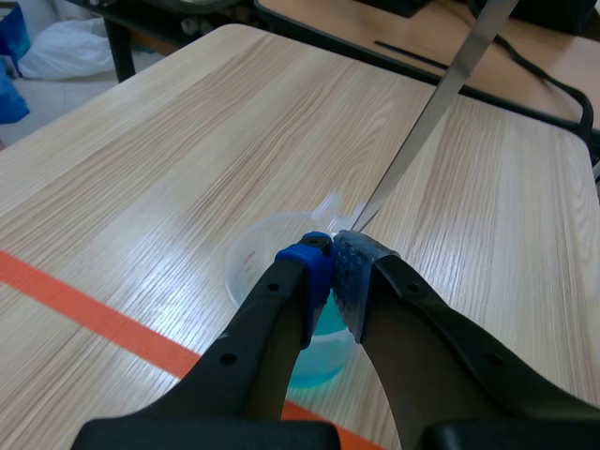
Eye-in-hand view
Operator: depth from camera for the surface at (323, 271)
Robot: I'd say 113 millimeters.
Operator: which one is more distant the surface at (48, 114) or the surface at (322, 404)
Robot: The surface at (48, 114) is deeper.
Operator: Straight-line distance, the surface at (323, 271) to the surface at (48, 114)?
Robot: Somewhere around 2046 millimeters.
